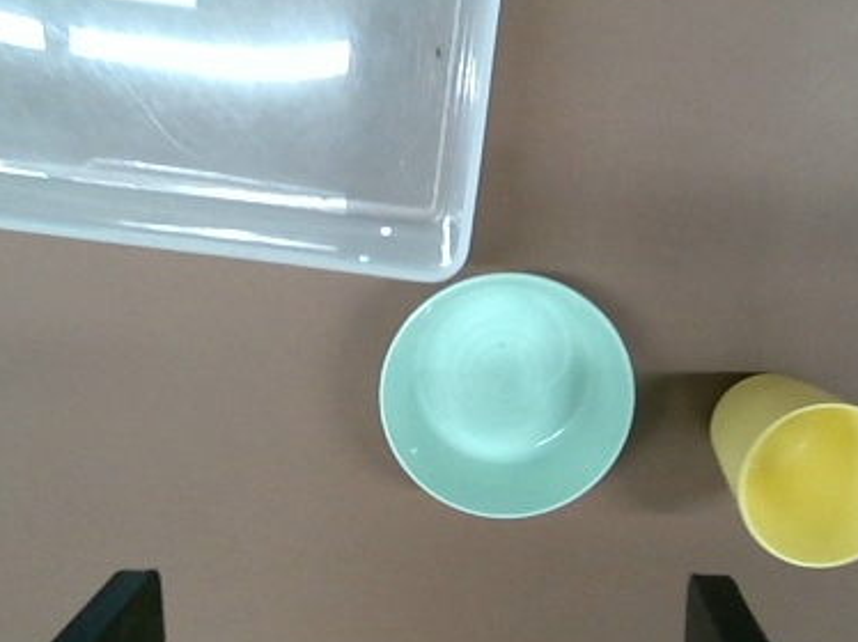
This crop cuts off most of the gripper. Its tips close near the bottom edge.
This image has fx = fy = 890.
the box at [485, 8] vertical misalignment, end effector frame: Up by 6.1 inches
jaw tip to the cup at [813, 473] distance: 13.3 inches
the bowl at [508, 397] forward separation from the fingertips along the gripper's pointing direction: 11.6 inches
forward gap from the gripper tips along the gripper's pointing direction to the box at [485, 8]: 7.6 inches
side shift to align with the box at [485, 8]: Right by 0.5 inches
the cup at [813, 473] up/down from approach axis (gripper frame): Down by 2.2 inches
